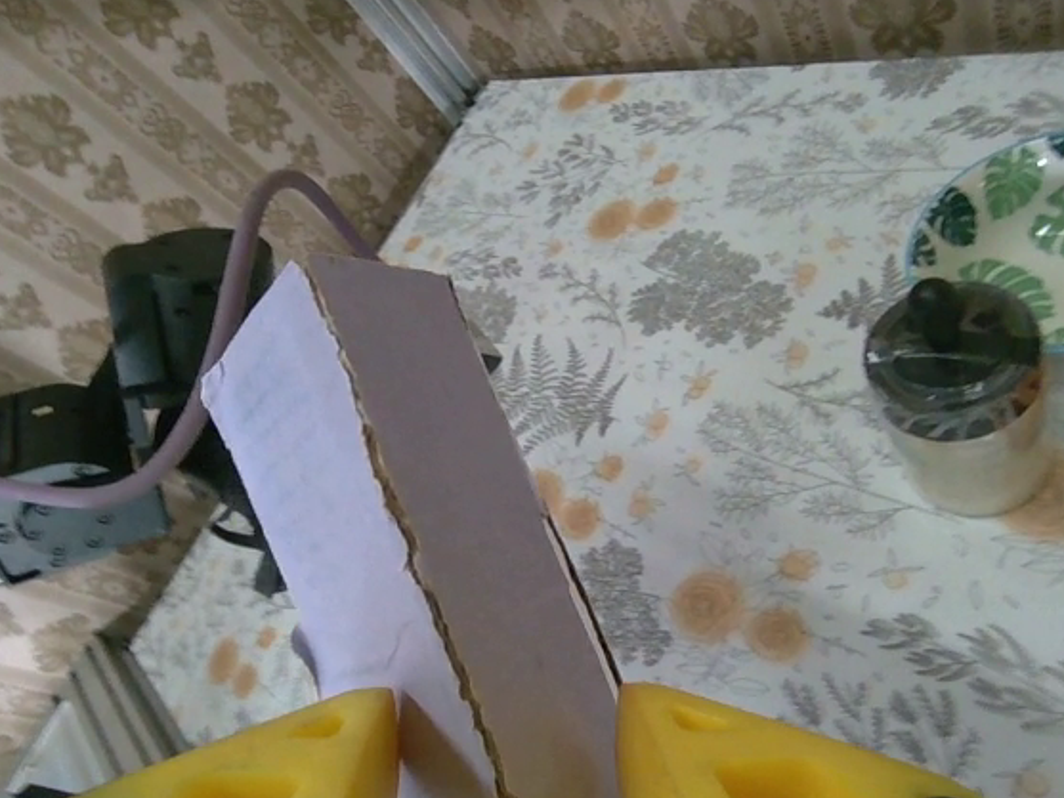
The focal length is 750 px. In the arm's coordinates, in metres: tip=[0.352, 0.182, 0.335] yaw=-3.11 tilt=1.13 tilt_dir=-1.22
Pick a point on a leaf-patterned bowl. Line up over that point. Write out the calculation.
Leaf-patterned bowl: at (1017, 222)
Going straight down, the gripper lands at: (507, 720)
Error right in the picture ≈ 0.140 m
Error up in the picture ≈ 0.284 m
Picture right, in the arm's axes = (cos(yaw), sin(yaw)) = (cos(-3.11), sin(-3.11)) = (-1.000, -0.032)
Picture up, in the arm's axes = (-sin(yaw), cos(yaw)) = (0.032, -1.000)
Move = error right × picture right + error up × picture up = 0.140 × (-1.000, -0.032) + 0.284 × (0.032, -1.000) = (-0.131, -0.288) m
Goal = tip + move = (0.352, 0.182) + (-0.131, -0.288) = (0.221, -0.106) m
Distance to move = √((-0.131)² + (-0.288)²) = 0.316 m
Lined up to begin with (within 0.02 m)? 0.316 ≥ 0.02, so no
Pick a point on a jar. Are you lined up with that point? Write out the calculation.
Jar: at (954, 361)
Going straight down, the gripper lands at: (507, 720)
Error right in the picture ≈ 0.079 m
Error up in the picture ≈ 0.160 m
Picture right, in the arm's axes = (cos(yaw), sin(yaw)) = (cos(-3.11), sin(-3.11)) = (-1.000, -0.032)
Picture up, in the arm's axes = (-sin(yaw), cos(yaw)) = (0.032, -1.000)
Move = error right × picture right + error up × picture up = 0.079 × (-1.000, -0.032) + 0.160 × (0.032, -1.000) = (-0.074, -0.163) m
Goal = tip + move = (0.352, 0.182) + (-0.074, -0.163) = (0.278, 0.019) m
Distance to move = √((-0.074)² + (-0.163)²) = 0.179 m
Lined up (within 0.02 m)? 0.179 ≥ 0.02, so no
